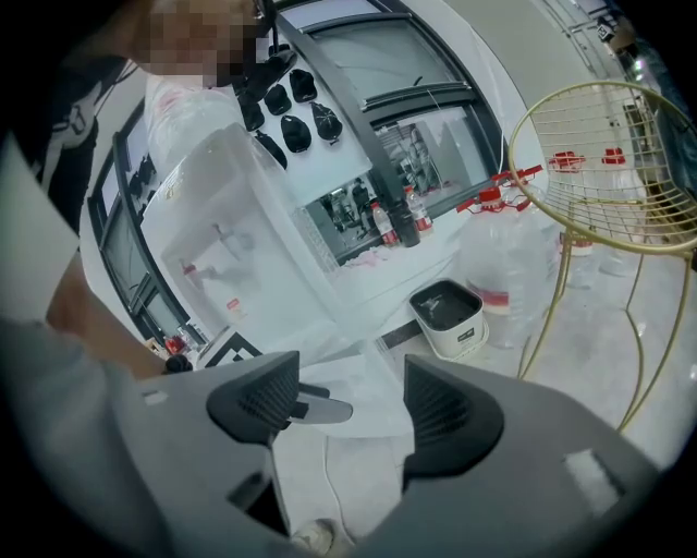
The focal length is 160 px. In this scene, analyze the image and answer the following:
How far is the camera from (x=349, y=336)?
0.304 metres

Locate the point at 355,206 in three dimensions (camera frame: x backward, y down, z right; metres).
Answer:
(-0.912, -0.401, 0.031)

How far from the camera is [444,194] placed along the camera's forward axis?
38.34 inches

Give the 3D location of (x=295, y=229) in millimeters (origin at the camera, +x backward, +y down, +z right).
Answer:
(-240, -71, -83)

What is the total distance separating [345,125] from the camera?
0.712 m

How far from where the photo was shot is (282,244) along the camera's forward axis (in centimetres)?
26.4

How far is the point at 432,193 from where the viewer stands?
965mm

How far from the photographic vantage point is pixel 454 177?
0.946 meters

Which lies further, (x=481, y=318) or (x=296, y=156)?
(x=296, y=156)

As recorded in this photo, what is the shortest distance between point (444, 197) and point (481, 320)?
2.910 ft

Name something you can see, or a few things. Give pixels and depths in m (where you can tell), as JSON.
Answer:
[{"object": "dispenser", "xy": [240, 252], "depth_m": 0.226}, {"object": "small white bucket", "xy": [451, 317], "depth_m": 0.535}, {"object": "gold wire stand", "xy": [621, 164]}]

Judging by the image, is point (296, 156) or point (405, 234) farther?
point (296, 156)

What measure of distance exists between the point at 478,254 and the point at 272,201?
1.733 feet

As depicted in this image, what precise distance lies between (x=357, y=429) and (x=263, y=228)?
64.7 centimetres

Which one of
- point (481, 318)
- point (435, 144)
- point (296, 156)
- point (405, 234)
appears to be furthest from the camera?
point (435, 144)

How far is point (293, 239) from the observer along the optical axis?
9.55 inches

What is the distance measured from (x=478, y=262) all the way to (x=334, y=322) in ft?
1.461

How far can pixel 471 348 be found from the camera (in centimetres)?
45.4
